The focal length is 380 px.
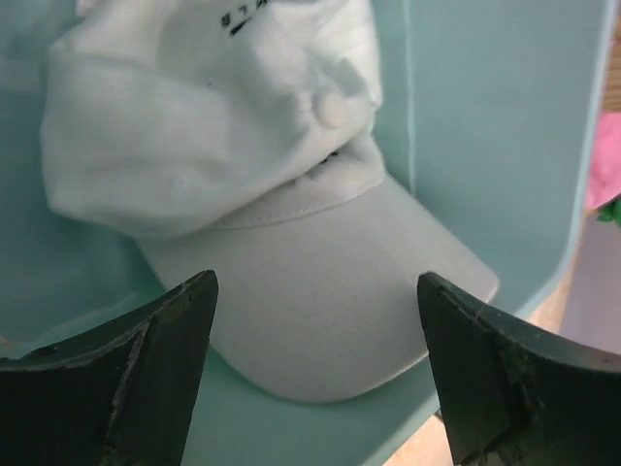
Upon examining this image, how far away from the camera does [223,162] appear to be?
164 millimetres

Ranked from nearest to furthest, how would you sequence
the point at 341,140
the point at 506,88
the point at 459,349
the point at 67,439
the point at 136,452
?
the point at 67,439 < the point at 136,452 < the point at 459,349 < the point at 341,140 < the point at 506,88

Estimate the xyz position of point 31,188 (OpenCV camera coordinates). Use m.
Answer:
(-0.126, -0.020, 0.166)

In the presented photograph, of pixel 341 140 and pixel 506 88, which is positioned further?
pixel 506 88

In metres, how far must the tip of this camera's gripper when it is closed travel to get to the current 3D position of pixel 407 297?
0.04

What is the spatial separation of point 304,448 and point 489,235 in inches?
6.52

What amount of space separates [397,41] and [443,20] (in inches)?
1.22

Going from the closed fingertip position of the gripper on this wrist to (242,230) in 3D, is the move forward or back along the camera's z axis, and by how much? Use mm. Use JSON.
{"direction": "forward", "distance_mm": 28}

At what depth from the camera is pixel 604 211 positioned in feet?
1.81

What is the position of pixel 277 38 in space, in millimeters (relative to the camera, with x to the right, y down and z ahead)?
(-17, -87, 168)

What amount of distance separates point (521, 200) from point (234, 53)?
173mm

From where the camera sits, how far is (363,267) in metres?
0.17

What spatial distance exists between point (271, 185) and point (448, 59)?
0.14 m

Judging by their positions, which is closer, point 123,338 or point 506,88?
point 123,338

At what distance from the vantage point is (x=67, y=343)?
8.2cm

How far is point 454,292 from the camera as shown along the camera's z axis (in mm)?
119

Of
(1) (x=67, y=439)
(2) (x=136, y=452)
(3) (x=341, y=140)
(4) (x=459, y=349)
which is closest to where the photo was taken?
(1) (x=67, y=439)

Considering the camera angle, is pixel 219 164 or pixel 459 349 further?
pixel 219 164

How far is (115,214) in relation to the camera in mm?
158

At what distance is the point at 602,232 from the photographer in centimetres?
72.4

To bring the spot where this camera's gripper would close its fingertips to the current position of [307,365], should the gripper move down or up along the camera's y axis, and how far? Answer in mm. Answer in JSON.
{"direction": "down", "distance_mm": 35}

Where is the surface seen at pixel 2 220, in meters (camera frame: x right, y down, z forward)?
(-0.135, -0.006, 0.161)

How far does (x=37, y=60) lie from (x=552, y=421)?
0.679ft

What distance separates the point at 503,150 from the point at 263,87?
14.1 cm

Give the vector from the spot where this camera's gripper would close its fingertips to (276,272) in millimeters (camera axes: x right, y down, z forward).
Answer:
(-18, -2, 19)

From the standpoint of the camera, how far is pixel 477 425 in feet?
0.31

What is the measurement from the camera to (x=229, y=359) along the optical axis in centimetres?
16.2
